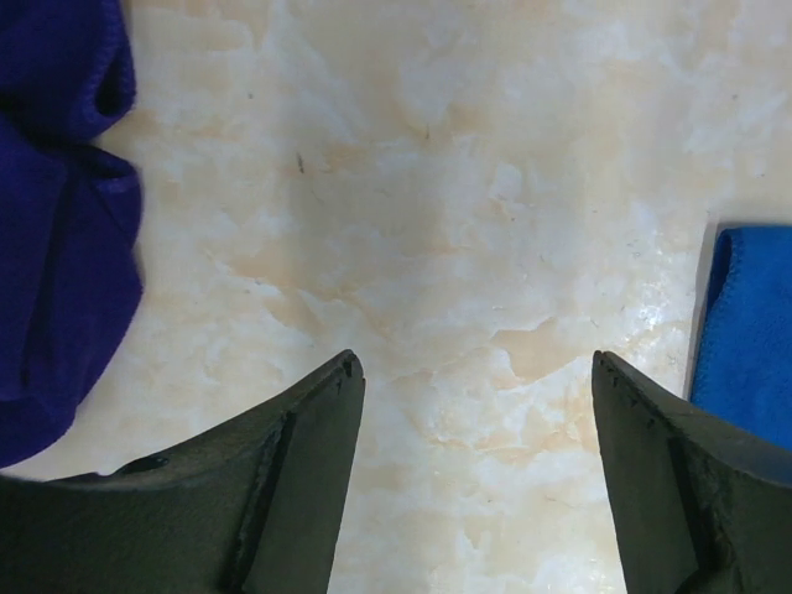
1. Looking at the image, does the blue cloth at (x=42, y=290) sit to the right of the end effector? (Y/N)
N
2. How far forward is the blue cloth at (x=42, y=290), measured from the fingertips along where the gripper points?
roughly 52mm
